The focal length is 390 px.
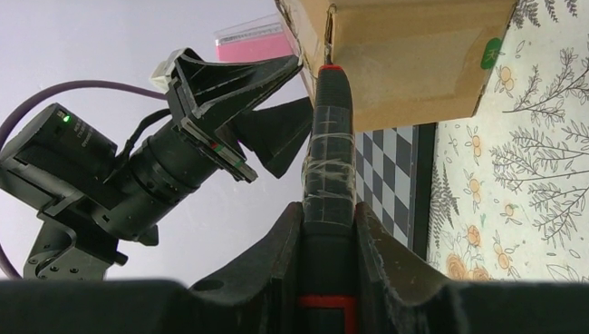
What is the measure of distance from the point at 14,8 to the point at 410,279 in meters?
1.066

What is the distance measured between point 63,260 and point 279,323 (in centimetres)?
31.0

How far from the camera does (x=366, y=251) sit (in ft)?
0.316

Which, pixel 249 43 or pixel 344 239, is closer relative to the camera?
pixel 344 239

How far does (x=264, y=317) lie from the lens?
0.229 ft

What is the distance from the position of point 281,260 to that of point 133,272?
87.5cm

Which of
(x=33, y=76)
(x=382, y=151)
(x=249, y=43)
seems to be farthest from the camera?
(x=33, y=76)

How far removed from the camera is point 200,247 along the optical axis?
2.921ft

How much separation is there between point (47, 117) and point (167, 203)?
105mm

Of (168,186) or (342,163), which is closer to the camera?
(342,163)

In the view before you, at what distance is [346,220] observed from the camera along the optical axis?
0.405 feet

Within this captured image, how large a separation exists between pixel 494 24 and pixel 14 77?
0.956 meters

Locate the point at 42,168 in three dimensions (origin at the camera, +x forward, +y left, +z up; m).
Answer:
(0.291, 0.176, -0.001)

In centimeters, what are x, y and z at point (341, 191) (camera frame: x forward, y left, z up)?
(13.0, -1.6, -0.8)

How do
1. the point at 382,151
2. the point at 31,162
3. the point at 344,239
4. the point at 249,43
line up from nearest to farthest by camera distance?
the point at 344,239, the point at 31,162, the point at 382,151, the point at 249,43

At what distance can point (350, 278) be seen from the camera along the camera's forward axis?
0.113 m

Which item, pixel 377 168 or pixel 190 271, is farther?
pixel 190 271

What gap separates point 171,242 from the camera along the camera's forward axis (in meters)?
0.883

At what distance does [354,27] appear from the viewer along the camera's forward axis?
8.41 inches

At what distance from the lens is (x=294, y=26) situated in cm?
29.7

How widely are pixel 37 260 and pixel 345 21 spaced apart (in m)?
0.309

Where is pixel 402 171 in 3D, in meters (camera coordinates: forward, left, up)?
(0.394, -0.111, -0.005)

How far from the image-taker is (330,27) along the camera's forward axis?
0.215 metres
